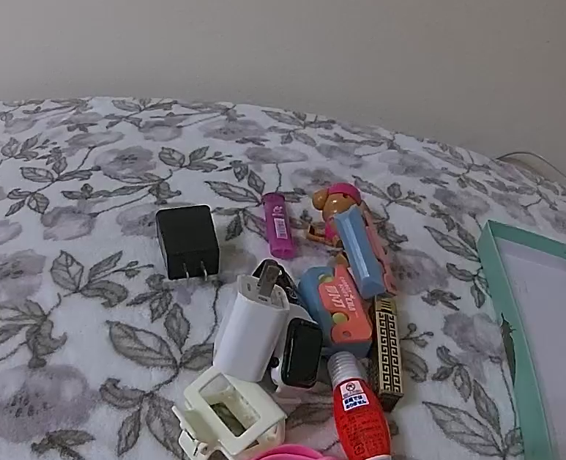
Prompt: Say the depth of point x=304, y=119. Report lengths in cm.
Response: 59.1

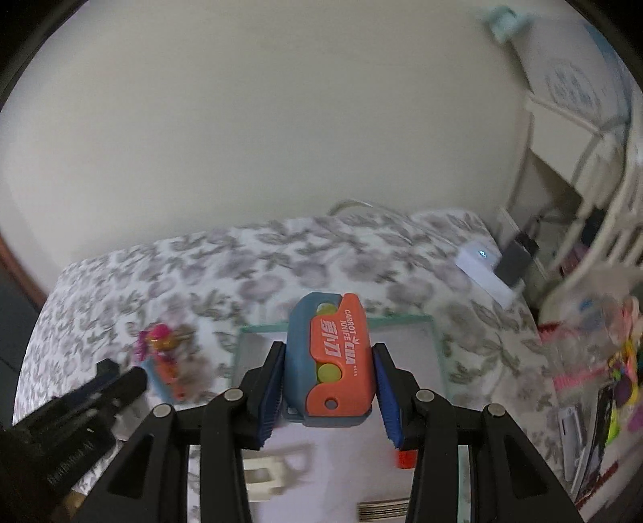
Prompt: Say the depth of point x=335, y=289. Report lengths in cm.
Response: 34.4

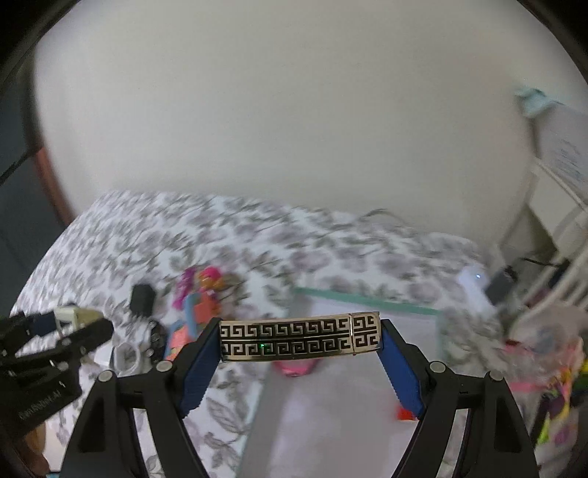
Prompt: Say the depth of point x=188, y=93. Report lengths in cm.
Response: 38.8

